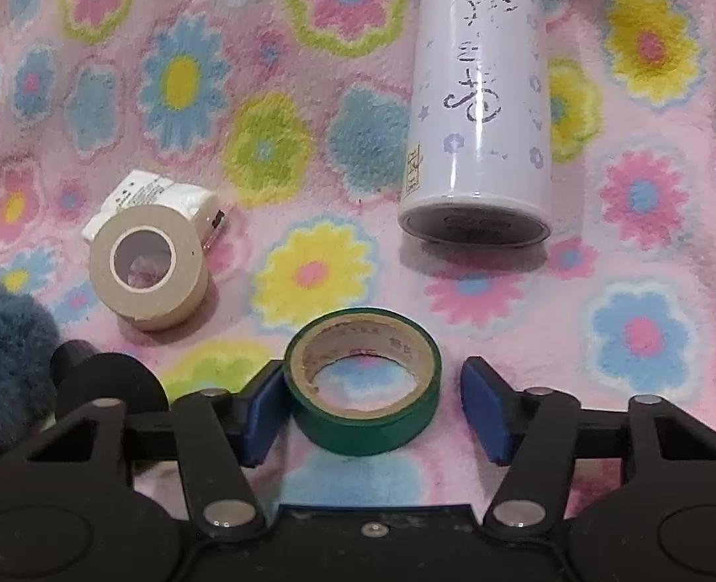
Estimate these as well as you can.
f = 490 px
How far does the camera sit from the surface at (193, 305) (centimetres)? 19.3 cm
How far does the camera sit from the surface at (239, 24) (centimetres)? 22.6 cm
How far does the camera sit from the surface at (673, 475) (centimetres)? 5.9 cm
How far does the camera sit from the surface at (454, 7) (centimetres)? 19.0 cm
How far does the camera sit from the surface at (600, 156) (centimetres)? 20.0 cm
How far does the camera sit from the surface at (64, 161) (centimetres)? 26.6 cm
